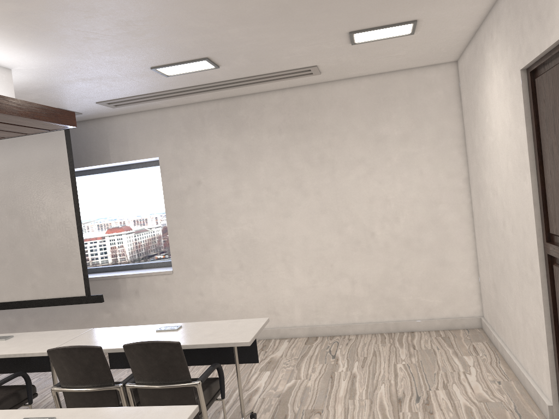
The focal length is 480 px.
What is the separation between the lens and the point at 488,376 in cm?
405

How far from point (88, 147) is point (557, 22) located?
5358 mm

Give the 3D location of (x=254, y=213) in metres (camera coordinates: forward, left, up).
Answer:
(5.79, 0.30, -0.05)

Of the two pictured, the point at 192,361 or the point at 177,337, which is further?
the point at 192,361

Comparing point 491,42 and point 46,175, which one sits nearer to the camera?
point 491,42

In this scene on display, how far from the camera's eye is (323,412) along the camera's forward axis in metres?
3.75

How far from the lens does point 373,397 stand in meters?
3.90

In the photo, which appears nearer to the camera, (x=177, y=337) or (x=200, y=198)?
(x=177, y=337)

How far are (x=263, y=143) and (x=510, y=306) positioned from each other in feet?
10.3

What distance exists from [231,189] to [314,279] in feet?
4.79

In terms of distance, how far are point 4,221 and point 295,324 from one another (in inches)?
144

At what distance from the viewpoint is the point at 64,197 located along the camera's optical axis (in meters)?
5.57

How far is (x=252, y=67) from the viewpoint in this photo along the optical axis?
14.9 feet

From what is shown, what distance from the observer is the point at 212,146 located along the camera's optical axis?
585 cm

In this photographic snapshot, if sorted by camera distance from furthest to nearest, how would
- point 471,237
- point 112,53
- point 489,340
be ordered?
point 471,237 > point 489,340 > point 112,53

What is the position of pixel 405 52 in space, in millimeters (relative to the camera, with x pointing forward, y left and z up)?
(4626, -1202, 1507)

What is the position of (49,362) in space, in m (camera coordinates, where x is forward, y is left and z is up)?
(4.12, 1.96, -1.30)

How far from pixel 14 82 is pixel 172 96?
163 centimetres

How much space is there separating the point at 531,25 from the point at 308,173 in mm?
3088

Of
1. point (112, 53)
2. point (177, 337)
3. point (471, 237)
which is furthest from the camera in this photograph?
point (471, 237)

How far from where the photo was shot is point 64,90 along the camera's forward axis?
15.1 feet

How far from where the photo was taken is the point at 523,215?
134 inches

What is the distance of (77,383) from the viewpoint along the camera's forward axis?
307 centimetres
